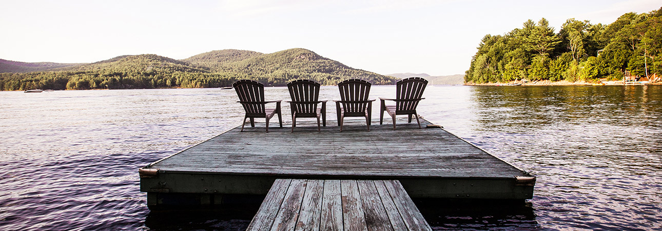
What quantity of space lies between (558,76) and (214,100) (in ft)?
216

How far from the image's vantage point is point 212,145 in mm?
4484

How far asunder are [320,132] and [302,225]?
3.59 metres

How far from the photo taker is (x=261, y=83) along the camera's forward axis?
588 centimetres

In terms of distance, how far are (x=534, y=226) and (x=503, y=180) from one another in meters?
0.56

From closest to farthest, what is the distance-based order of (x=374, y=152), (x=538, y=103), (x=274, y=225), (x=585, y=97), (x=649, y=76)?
(x=274, y=225)
(x=374, y=152)
(x=538, y=103)
(x=585, y=97)
(x=649, y=76)

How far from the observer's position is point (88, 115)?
50.4 ft

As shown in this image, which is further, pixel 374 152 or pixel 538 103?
pixel 538 103

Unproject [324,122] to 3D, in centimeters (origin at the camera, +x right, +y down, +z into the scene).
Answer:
(-14, 14, 629)

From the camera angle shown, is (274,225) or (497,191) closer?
(274,225)

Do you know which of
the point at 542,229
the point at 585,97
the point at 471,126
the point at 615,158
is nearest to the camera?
the point at 542,229

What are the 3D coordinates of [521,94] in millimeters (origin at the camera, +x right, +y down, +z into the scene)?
(18827, -2109, 30578)

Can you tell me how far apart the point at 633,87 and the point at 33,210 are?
53056mm

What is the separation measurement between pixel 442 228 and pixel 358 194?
1.05 metres

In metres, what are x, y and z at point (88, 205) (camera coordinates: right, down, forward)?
(-2.98, 1.10, 3.79)

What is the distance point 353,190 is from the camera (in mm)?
2678

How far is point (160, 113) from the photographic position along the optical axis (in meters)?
16.1

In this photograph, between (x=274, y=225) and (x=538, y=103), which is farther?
(x=538, y=103)

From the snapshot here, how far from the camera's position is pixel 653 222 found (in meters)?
3.02

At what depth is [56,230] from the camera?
10.3 ft

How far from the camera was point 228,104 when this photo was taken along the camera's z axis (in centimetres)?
2283

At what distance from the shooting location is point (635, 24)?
50.1m

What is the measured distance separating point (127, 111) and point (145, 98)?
1974cm
